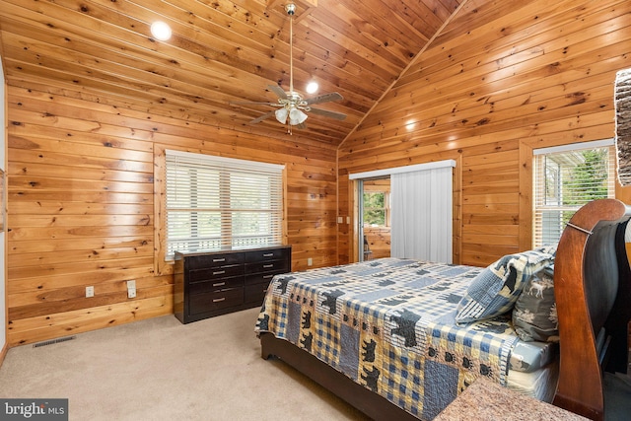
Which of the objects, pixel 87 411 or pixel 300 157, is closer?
pixel 87 411

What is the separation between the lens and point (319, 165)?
217 inches

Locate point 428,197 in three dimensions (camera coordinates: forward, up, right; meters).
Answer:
(4.29, 0.18, 1.59)

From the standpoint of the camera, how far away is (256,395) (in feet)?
7.07

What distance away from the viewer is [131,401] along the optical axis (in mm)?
2088

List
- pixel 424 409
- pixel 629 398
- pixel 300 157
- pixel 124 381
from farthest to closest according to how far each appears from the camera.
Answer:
pixel 300 157 > pixel 124 381 > pixel 629 398 > pixel 424 409

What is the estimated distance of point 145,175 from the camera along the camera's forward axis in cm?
368

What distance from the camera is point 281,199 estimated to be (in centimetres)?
500

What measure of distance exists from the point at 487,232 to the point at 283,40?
331 centimetres

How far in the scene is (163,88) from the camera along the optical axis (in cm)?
352

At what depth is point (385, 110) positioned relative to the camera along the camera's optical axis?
4.87 metres

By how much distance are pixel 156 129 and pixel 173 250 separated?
1.54 metres

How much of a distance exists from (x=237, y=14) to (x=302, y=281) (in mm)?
2642

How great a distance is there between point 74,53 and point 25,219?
1671mm

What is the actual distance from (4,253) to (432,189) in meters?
4.77

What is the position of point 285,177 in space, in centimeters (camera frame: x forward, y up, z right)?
(502, 54, -50)

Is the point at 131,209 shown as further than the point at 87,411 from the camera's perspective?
Yes

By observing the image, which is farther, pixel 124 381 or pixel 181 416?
pixel 124 381

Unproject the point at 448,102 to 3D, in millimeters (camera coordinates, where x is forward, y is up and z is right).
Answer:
(4090, 1457, 1782)

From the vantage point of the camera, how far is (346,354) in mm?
1908

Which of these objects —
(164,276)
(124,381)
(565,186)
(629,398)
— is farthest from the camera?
(164,276)

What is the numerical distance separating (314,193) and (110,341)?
352cm

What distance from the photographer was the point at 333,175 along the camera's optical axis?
226 inches
